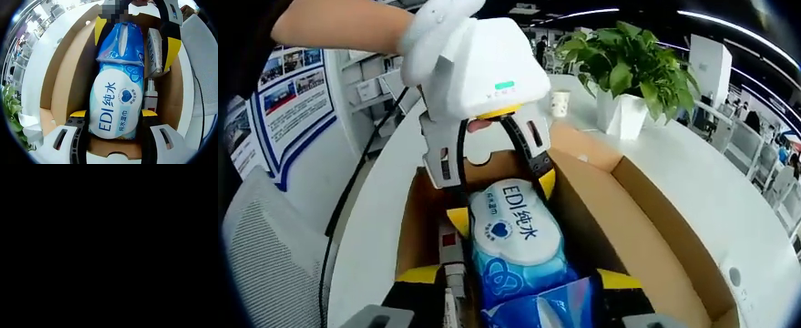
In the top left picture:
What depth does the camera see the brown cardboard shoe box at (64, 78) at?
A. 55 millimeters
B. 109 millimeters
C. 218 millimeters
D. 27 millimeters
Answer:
B. 109 millimeters
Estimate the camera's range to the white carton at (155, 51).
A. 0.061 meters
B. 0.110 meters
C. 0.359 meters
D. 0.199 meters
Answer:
B. 0.110 meters
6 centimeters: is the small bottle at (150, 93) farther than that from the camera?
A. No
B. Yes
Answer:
B. Yes
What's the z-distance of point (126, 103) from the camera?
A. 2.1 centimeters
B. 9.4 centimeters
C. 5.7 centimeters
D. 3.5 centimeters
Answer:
B. 9.4 centimeters
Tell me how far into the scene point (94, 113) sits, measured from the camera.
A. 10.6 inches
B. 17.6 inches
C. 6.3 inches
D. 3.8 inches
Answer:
D. 3.8 inches
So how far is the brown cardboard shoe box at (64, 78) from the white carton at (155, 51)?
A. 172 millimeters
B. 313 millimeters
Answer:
A. 172 millimeters
